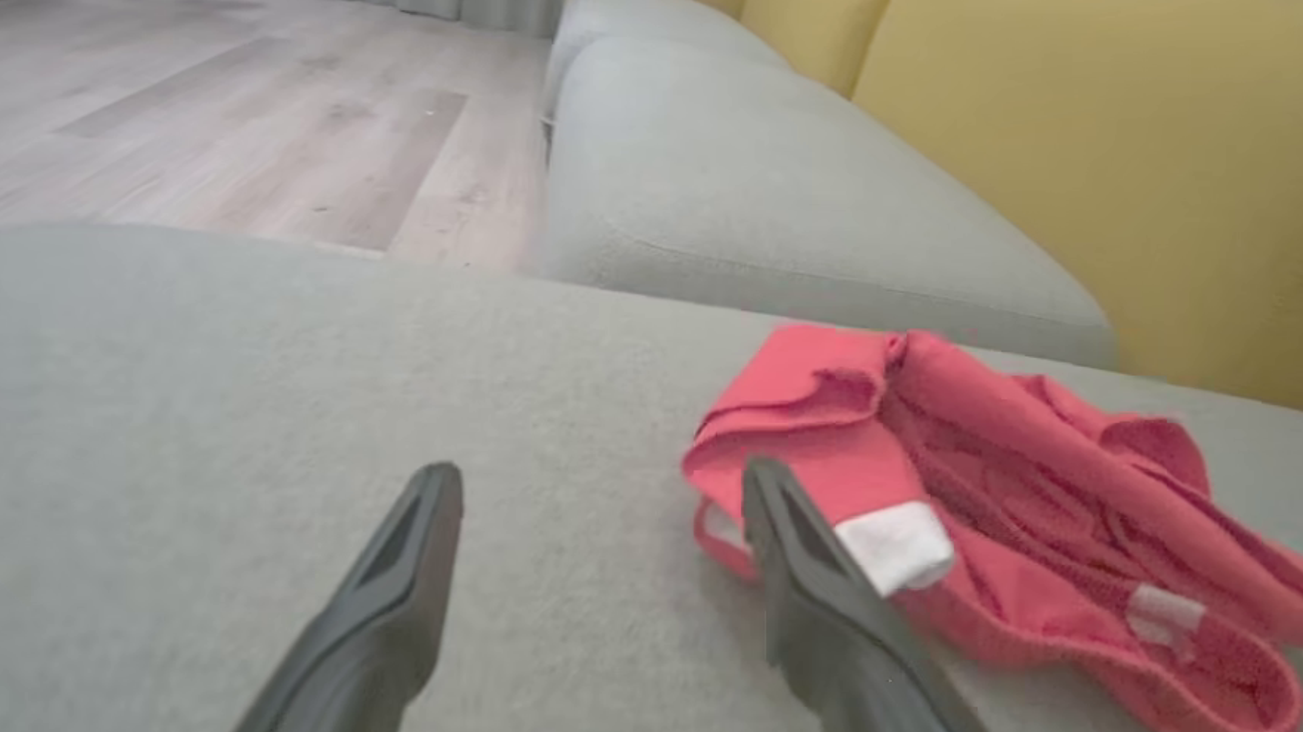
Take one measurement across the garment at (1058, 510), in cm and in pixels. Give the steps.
True size ≈ 9.3 cm
Edges: (999, 664), (1097, 409)
Size in pixels = √((1097 - 999)² + (664 - 409)²) = 273 px
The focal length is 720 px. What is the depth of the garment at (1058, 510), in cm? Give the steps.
Depth = focal length · true size / size in pixels = 720 · 9.3 / 273 = 24.5 cm
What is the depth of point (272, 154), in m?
1.573
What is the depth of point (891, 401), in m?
0.275
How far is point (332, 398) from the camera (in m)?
0.295
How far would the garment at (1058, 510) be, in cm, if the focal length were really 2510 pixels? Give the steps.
Depth = focal length · true size / size in pixels = 2510 · 9.3 / 273 = 85.5 cm
